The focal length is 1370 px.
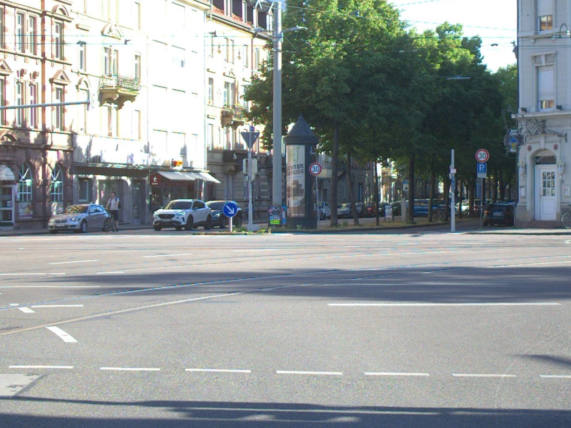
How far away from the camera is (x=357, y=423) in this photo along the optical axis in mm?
8762

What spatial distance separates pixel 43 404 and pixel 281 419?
161 centimetres

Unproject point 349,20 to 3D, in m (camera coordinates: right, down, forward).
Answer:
(3.15, -9.52, 67.89)

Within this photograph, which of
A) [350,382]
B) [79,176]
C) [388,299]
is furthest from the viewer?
[79,176]

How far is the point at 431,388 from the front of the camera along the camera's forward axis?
10.4m

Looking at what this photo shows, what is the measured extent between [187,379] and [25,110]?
61525mm

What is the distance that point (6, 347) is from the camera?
1218 centimetres

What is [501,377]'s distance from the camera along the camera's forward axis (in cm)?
1096

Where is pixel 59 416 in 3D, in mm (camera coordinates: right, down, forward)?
(-1427, 1270, 8663)

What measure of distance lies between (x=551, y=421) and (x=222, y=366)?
10.4ft

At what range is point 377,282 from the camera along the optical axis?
2066 cm

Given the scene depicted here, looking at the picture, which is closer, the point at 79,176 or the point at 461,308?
the point at 461,308

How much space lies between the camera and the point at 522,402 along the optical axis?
963 centimetres

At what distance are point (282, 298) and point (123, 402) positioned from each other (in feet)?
27.9

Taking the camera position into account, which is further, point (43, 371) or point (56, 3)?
point (56, 3)

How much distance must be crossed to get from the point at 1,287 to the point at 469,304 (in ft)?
22.1

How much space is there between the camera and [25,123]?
69.9 m

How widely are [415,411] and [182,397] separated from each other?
166 cm

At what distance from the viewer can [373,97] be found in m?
71.8

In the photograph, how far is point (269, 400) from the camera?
377 inches

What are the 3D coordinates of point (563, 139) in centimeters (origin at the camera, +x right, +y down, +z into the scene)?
(1183, -314, 5832)

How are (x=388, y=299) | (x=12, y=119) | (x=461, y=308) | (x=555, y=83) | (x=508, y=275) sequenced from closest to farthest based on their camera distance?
1. (x=461, y=308)
2. (x=388, y=299)
3. (x=508, y=275)
4. (x=555, y=83)
5. (x=12, y=119)

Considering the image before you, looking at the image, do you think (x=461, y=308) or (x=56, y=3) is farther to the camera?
(x=56, y=3)
